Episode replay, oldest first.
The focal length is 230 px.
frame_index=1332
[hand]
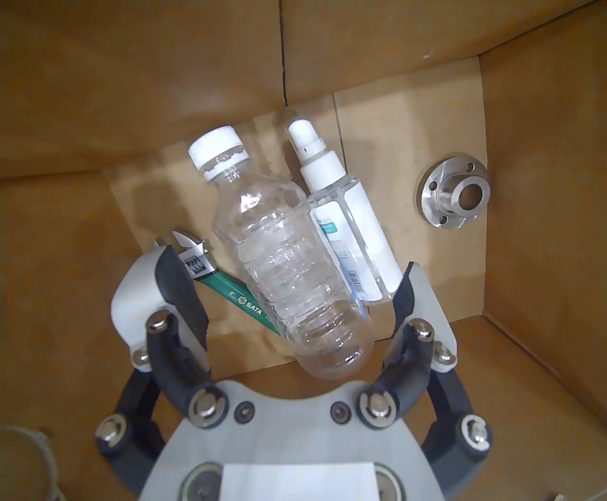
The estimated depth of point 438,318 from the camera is 91mm.
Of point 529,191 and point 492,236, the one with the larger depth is point 492,236.
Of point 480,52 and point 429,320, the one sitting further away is point 480,52.
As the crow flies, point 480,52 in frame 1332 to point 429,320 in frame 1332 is 187mm.
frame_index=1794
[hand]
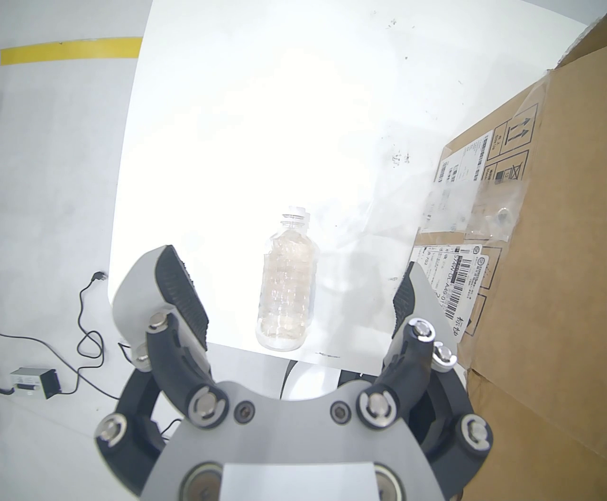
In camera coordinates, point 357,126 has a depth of 308mm.
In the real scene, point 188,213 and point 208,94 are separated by 175mm, point to point.
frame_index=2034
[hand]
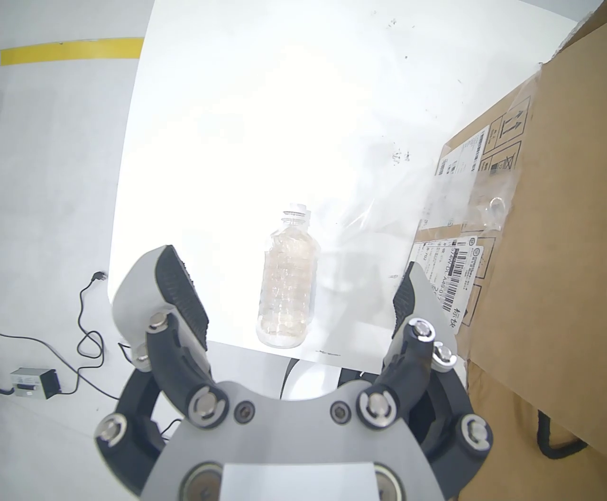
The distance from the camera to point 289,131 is 315mm.
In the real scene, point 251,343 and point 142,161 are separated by 322mm, point to point.
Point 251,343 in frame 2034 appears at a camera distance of 343mm.
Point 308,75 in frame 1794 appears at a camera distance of 307mm.
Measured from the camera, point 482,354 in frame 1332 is 187mm away.
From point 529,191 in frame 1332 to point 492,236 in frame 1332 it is 52mm.
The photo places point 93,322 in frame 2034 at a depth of 999mm.
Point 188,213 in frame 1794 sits 334mm from the camera.
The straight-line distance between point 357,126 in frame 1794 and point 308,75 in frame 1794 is 101mm.
